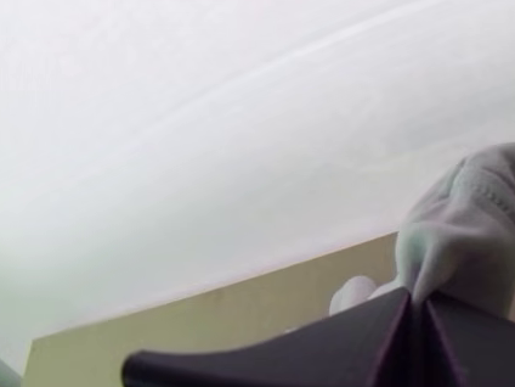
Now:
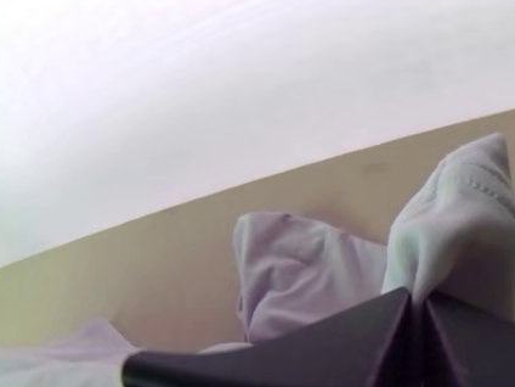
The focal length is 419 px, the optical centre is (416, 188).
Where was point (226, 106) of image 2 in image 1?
[261, 188]
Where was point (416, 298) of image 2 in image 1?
on the gripper
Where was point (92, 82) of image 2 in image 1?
[108, 171]
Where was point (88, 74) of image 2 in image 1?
[101, 164]
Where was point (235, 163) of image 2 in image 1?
[276, 242]
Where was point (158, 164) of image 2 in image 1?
[192, 247]
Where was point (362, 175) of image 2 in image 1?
hidden
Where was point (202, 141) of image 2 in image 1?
[238, 224]
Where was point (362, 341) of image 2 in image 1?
on the gripper
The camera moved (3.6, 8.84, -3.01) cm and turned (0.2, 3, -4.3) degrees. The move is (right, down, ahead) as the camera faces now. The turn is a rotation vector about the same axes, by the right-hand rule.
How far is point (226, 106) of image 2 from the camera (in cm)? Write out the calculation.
In image 1: (261, 188)
Lens distortion: too large to triangulate
Depth by eye ≈ 47.0 cm
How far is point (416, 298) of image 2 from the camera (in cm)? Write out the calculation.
In image 1: it moves with the camera, so can't triangulate
Depth by eye ≈ 10.0 cm
